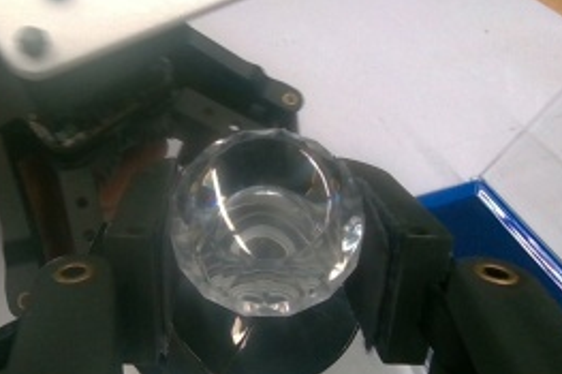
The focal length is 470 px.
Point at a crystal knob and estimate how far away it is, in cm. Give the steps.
Pixel: (263, 216)
Edge pixels: (169, 223), (364, 223)
Size in the image = 364 - 169 = 195 px
True size ≈ 3.5 cm
Depth = focal length × true size / size in the image = 470 × 3.5 / 195 = 8.4 cm
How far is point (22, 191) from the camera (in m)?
0.13
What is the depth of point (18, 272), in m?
0.13
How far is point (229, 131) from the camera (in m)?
0.15
